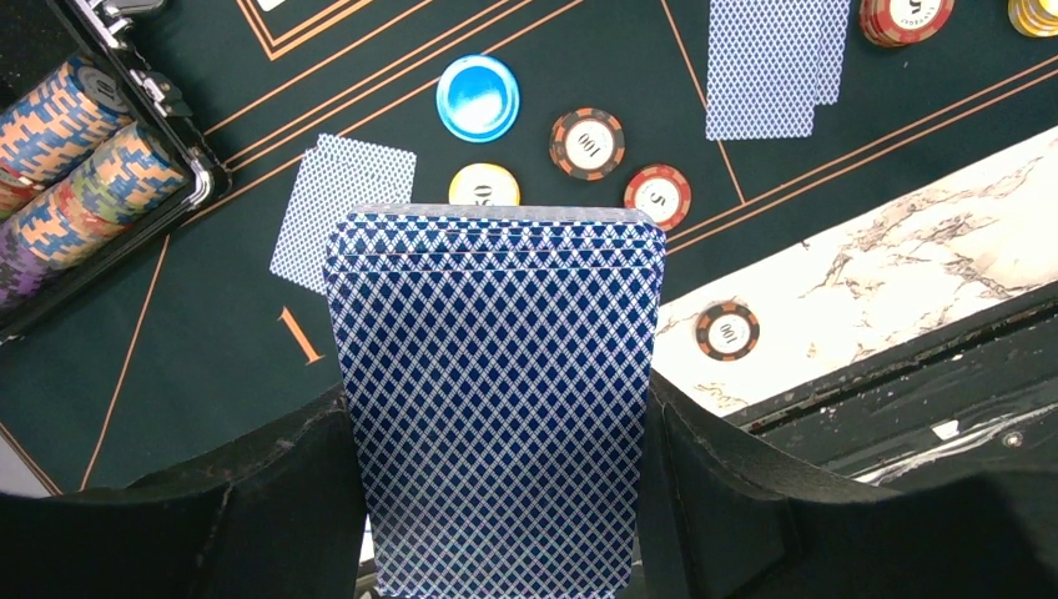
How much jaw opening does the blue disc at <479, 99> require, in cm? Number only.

4.9

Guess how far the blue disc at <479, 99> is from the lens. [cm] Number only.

32.1

